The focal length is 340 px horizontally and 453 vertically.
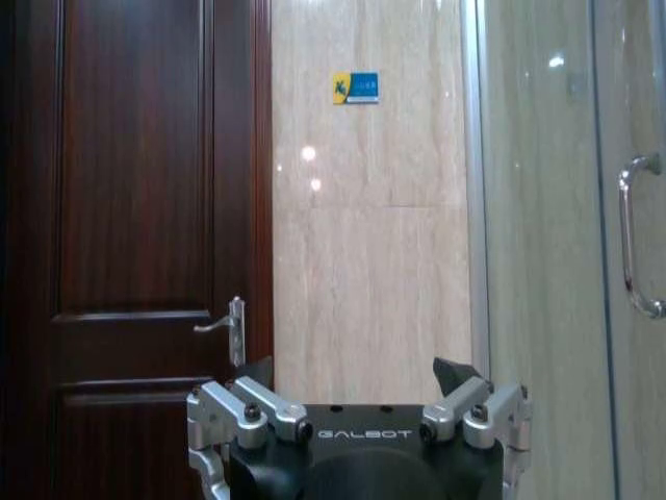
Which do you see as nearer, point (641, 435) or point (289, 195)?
point (641, 435)

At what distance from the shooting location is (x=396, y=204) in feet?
2.59

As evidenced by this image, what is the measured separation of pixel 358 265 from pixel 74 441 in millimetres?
807

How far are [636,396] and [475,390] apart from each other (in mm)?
407

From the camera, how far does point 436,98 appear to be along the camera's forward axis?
2.638 ft

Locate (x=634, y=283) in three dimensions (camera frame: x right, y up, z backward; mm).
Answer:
(362, -25, -401)

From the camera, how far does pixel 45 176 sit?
0.88 m

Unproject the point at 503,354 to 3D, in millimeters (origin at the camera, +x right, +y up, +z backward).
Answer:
(341, -150, -680)

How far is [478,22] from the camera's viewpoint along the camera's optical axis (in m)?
0.79

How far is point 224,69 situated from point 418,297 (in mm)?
683

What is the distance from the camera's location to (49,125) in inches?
34.98

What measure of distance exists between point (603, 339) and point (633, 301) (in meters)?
0.05

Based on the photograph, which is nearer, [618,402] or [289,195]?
[618,402]

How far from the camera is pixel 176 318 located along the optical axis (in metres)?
0.87

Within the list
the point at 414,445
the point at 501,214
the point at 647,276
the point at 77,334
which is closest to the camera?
the point at 414,445

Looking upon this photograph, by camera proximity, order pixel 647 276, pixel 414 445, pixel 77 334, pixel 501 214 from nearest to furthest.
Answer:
pixel 414 445 < pixel 647 276 < pixel 501 214 < pixel 77 334

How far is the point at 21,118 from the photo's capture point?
0.88 metres

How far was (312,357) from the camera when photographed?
2.527 ft

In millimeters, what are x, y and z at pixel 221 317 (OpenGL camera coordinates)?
(-302, -118, -871)

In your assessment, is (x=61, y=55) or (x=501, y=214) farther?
(x=61, y=55)

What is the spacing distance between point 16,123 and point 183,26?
0.48 m

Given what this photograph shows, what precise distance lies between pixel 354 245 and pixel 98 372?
70.7cm

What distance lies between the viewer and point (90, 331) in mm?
858
